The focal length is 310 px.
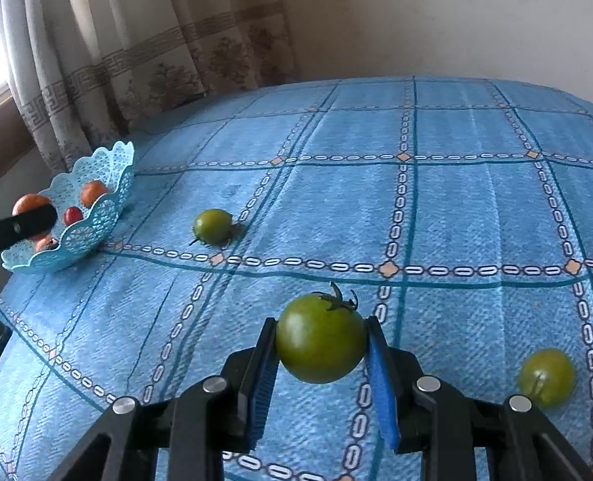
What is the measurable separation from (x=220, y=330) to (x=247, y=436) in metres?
0.128

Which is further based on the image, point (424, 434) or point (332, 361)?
point (332, 361)

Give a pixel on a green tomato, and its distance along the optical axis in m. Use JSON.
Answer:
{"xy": [320, 339], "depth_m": 0.099}

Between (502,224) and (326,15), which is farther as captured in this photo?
(326,15)

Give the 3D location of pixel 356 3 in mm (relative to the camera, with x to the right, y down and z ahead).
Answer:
(189, -829, 830)

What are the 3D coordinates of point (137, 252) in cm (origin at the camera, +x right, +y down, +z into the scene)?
(-14.7, 1.0, 25.9)

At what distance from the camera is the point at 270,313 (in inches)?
7.32

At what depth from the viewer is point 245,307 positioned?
193 mm

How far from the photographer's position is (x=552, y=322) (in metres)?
0.124

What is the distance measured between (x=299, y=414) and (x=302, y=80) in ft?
3.961

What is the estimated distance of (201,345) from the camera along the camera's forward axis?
179 mm

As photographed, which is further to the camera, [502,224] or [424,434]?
[502,224]

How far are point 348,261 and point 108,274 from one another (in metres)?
0.212

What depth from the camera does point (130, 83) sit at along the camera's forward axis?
19.44 inches

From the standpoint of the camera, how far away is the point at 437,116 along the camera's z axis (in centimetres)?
31.0

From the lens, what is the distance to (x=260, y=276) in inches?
8.21

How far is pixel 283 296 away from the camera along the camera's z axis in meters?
0.192

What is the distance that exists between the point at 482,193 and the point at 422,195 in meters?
0.049
